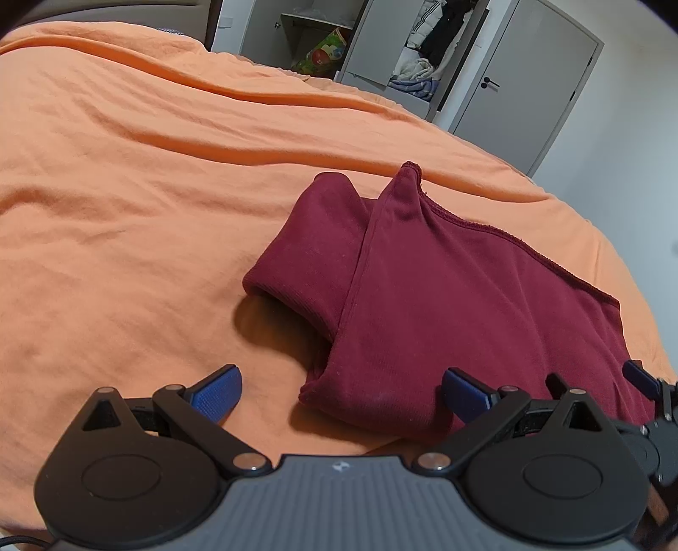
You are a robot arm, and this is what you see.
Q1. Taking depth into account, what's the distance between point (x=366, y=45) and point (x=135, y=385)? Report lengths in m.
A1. 2.97

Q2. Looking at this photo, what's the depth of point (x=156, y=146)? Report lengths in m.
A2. 0.25

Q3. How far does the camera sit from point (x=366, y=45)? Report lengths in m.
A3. 2.12

